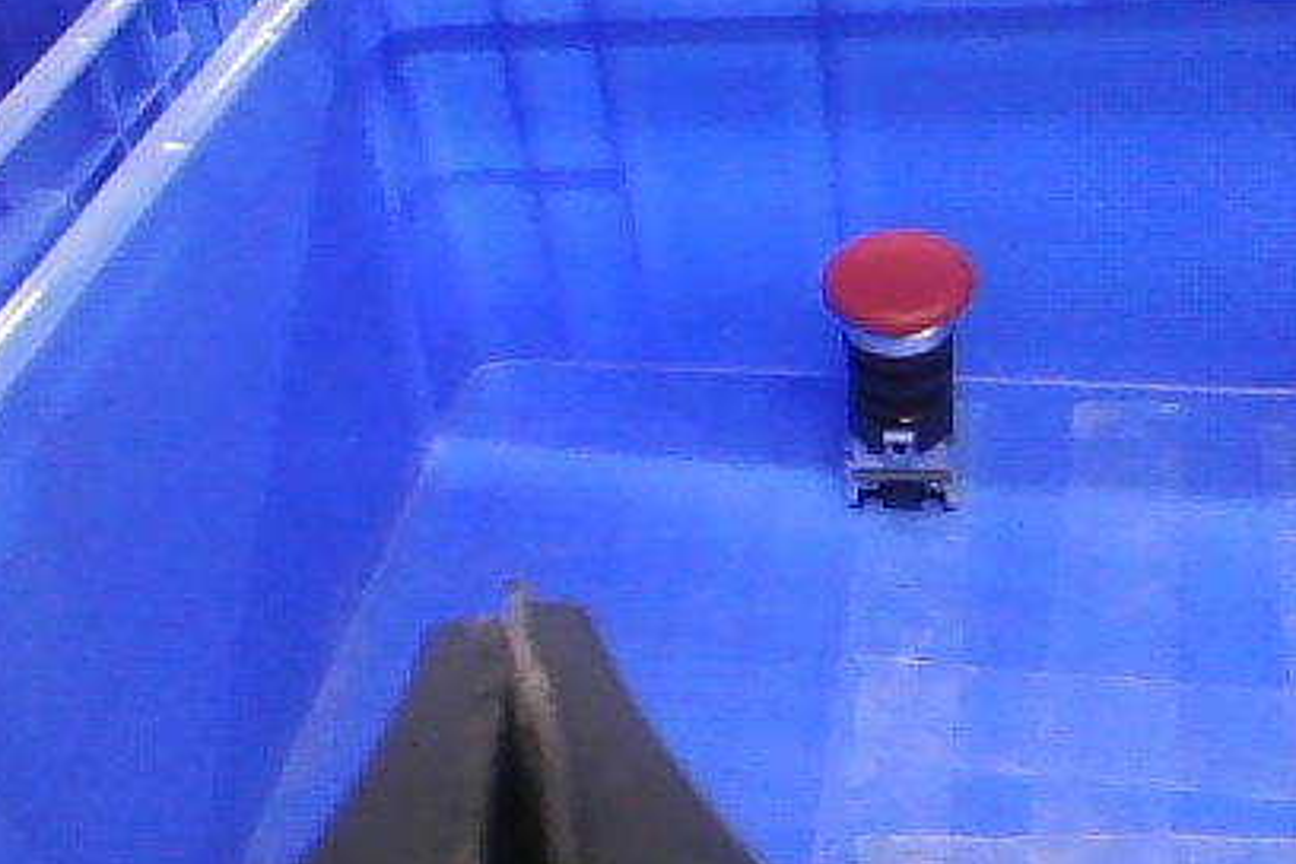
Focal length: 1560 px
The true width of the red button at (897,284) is 3.9 centimeters.
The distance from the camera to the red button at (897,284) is 41.7 centimeters.
